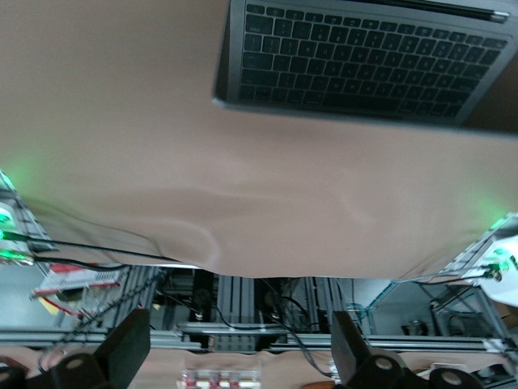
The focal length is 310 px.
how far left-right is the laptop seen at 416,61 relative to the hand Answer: It comes to 18.0 centimetres to the right.
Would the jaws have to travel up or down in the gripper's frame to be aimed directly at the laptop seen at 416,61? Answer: Shift up.
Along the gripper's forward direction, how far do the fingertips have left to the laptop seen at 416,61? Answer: Approximately 19.5 centimetres.
